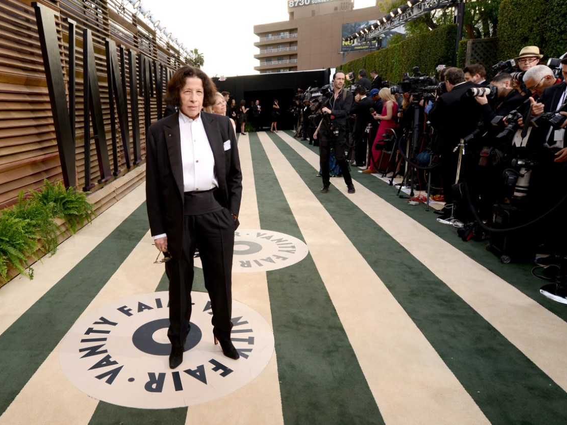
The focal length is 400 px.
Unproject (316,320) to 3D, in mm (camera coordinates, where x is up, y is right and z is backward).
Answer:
(-835, 258, -3103)

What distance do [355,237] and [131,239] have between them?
2836 millimetres

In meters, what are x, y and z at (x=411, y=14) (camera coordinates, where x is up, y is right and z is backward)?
(10.48, 6.79, -21.39)

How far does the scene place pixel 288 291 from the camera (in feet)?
11.8

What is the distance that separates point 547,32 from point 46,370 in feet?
30.7

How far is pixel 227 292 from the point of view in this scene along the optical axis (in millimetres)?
2471

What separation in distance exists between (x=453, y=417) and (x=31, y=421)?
86.9 inches

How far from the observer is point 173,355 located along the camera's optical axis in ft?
8.25

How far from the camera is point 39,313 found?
316 centimetres

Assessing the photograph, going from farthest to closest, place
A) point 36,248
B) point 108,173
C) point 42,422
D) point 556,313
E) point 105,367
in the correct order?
point 108,173 > point 36,248 > point 556,313 > point 105,367 > point 42,422

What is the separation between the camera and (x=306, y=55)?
6335cm

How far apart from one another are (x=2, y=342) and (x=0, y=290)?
3.30 feet

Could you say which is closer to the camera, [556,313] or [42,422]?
[42,422]

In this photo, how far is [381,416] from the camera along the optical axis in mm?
2138

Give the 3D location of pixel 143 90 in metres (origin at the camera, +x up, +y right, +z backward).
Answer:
(2.88, -3.31, -9.39)

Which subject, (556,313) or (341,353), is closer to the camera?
(341,353)

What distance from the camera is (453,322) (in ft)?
10.1

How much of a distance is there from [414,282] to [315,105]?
494 cm

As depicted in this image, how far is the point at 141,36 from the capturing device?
1054 cm

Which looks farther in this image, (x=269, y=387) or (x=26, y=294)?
(x=26, y=294)

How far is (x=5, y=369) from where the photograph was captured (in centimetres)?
247

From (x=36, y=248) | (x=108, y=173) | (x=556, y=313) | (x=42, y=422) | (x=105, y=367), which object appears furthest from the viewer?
(x=108, y=173)

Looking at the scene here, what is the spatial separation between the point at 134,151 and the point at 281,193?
3.51 metres
